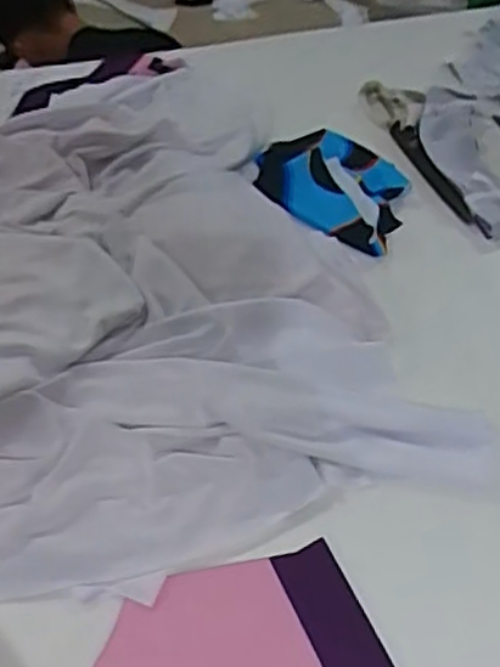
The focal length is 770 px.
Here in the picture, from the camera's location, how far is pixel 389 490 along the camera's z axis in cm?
64.1

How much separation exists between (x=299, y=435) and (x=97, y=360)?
19.2 centimetres

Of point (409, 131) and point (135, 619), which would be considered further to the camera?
point (409, 131)

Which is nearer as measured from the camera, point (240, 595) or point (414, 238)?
point (240, 595)

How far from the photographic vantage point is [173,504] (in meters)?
0.64

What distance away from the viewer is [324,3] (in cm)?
277.4

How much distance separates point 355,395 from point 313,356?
5.6 centimetres

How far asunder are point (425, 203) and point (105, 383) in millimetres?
426

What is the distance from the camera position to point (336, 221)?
87.7 centimetres

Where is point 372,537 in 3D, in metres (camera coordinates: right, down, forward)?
(0.102, 0.170, 0.622)

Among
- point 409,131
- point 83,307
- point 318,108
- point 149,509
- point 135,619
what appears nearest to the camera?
point 135,619

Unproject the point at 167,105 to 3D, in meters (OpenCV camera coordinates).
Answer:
(-0.105, -0.295, 1.073)

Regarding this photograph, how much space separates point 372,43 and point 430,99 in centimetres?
21.7

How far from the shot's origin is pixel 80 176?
2.886 ft

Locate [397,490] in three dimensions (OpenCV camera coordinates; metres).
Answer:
(0.125, 0.133, 0.640)

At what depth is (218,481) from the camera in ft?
2.14

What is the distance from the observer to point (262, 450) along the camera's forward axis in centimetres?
66.9

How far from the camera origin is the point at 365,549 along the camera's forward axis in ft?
2.03

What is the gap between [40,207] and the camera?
0.82 metres

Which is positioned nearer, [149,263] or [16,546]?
[16,546]

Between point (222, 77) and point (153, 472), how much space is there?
2.150ft

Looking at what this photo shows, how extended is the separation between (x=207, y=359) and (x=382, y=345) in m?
0.16

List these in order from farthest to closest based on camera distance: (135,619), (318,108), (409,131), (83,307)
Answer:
(318,108) > (409,131) > (83,307) > (135,619)
